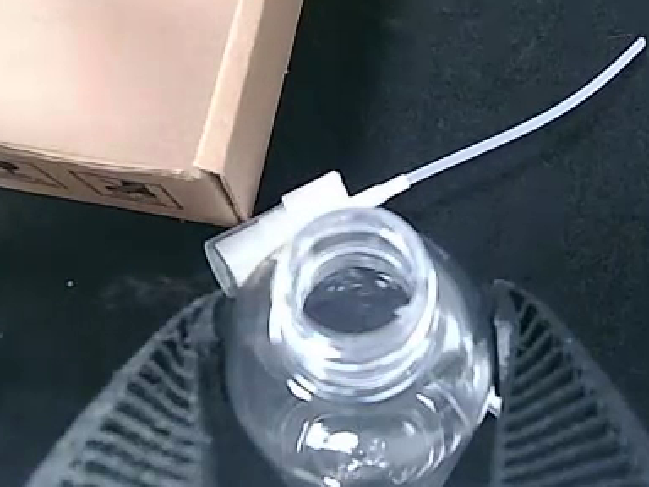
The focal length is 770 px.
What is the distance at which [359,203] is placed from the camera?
0.691 feet

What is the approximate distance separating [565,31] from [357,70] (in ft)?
0.217

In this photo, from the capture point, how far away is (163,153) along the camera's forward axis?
0.230m

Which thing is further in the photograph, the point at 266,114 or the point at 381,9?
the point at 381,9

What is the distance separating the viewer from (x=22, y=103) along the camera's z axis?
0.776 feet

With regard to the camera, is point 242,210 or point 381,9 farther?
point 381,9

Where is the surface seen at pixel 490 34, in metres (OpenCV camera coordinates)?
(0.052, -0.065, 0.234)

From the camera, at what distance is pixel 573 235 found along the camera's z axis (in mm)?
218

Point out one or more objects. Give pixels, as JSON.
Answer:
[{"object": "open bottle", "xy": [354, 428]}]

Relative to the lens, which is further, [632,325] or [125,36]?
[125,36]

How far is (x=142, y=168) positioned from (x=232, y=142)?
0.067ft

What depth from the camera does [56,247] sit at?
0.229 meters

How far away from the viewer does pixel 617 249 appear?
21.6 centimetres

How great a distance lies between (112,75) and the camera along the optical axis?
0.777ft

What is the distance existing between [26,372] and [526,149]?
15.5 cm

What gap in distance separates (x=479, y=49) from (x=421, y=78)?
2.0 cm

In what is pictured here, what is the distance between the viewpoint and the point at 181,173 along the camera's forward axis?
0.176 meters

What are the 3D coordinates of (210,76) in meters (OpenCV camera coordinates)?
(-0.034, -0.050, 0.234)
